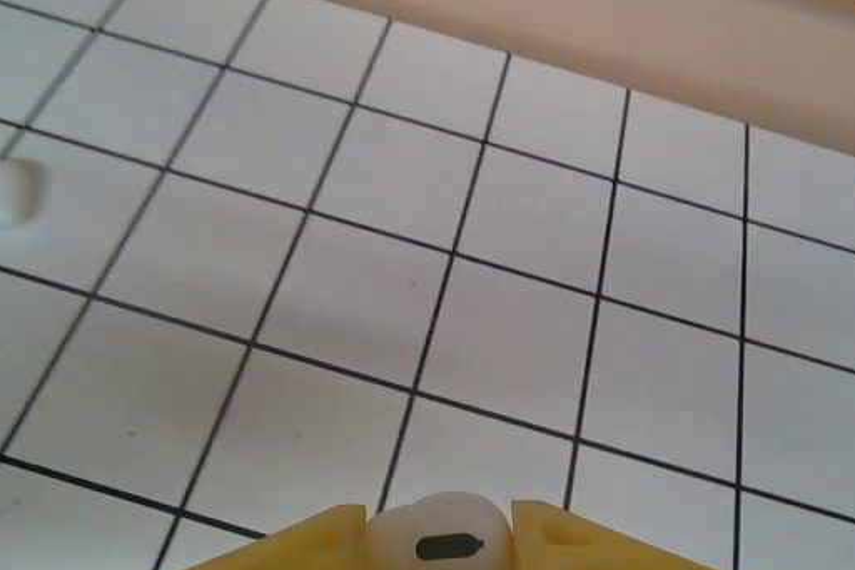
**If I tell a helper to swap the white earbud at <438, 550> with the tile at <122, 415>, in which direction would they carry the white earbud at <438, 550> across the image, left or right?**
left

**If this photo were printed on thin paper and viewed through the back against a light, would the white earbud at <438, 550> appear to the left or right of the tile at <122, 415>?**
left

